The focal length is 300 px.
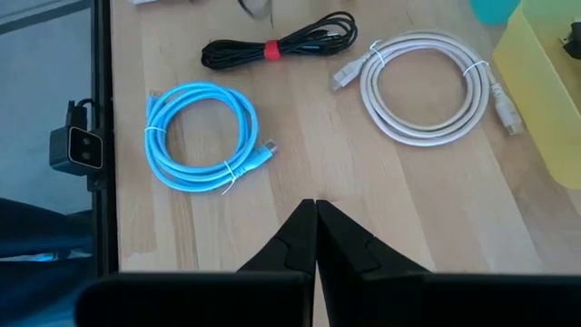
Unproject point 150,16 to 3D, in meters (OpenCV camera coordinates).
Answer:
(-0.200, -0.208, 0.421)

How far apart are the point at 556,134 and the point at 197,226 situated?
14.63 inches

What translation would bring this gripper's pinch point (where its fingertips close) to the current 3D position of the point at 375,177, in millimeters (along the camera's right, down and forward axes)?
(81, -2, 203)

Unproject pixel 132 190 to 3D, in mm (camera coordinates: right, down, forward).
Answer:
(-188, 34, 352)

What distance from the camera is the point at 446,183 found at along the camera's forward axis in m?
0.300

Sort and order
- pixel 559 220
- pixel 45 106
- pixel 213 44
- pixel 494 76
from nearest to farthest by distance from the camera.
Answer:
pixel 559 220, pixel 494 76, pixel 213 44, pixel 45 106

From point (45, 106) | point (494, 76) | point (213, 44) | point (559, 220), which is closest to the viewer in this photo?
point (559, 220)

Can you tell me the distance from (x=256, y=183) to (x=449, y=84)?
24.2 centimetres

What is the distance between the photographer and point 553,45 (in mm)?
319

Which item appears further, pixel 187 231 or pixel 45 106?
pixel 45 106

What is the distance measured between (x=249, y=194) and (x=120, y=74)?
25.5 cm

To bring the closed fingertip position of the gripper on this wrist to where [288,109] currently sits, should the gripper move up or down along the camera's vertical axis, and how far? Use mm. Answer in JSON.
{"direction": "up", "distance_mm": 80}

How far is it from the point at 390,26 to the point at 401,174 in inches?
7.27

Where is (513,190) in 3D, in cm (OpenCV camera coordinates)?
(22.1, 2.8, 28.8)

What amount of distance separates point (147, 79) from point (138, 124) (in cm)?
6.5

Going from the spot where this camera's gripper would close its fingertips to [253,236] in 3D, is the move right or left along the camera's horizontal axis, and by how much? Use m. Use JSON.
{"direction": "left", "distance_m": 0.048}

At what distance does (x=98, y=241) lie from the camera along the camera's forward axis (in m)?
0.337

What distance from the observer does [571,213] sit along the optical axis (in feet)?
0.904

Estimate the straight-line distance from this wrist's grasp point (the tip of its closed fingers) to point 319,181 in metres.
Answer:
0.212

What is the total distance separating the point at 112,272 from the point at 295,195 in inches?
8.67

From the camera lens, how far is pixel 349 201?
309mm

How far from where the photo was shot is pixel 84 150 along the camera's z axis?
0.329m

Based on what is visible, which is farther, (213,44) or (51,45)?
(51,45)

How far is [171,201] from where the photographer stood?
0.340 meters

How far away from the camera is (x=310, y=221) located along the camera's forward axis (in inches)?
3.36

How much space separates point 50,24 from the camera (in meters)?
1.628

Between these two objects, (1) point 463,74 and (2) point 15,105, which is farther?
(2) point 15,105
